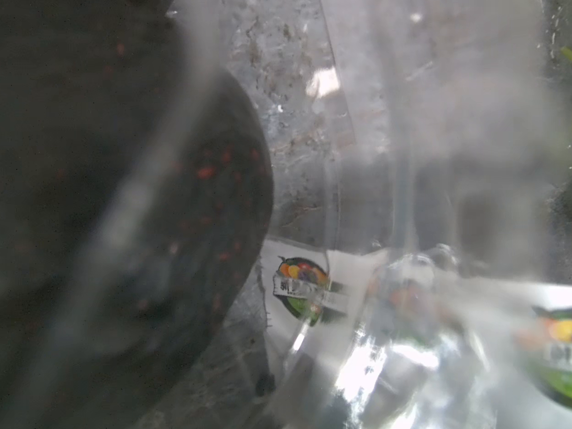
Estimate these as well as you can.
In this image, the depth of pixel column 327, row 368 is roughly 3 inches.
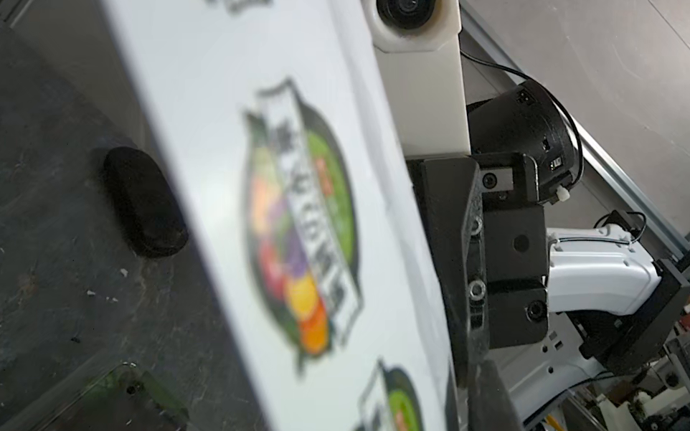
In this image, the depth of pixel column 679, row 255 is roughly 28 inches.
